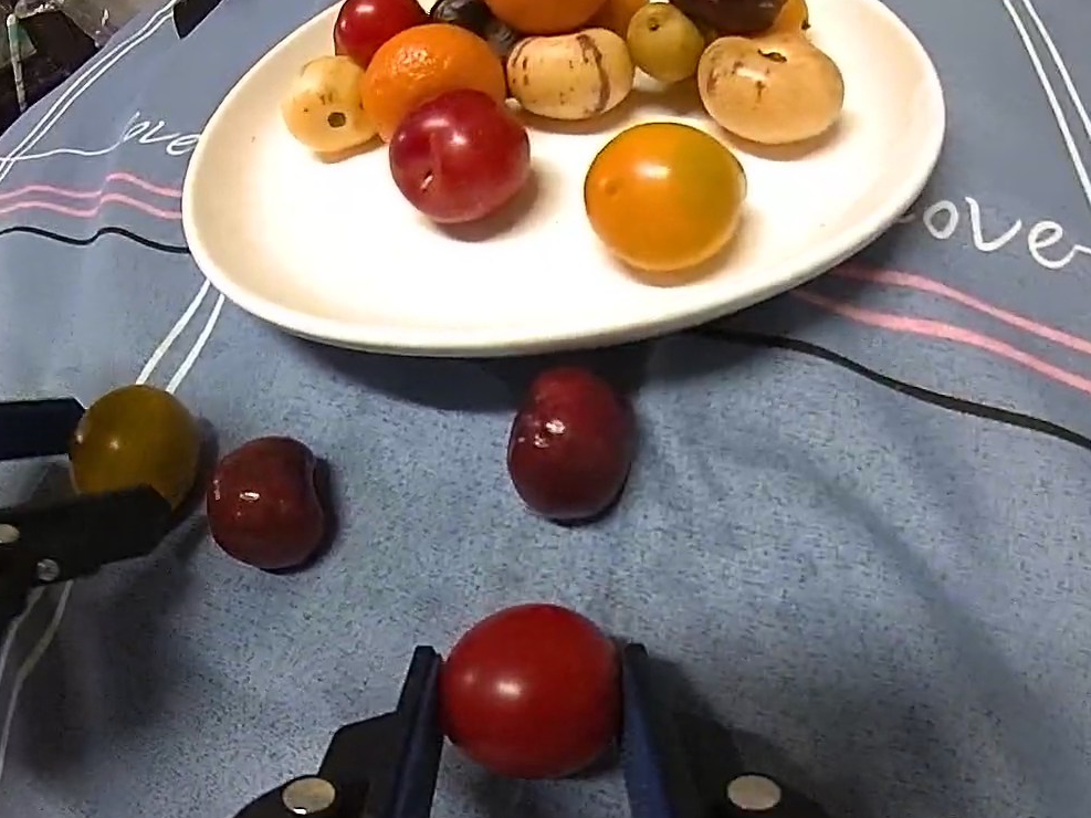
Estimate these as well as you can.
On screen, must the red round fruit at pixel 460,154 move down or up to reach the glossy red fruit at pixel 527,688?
down

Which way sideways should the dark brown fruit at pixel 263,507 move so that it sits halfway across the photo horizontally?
right

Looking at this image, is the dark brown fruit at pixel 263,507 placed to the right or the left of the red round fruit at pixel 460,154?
left

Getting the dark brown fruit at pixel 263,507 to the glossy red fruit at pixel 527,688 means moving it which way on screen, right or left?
right

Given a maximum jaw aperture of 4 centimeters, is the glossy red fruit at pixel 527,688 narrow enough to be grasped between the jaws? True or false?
true

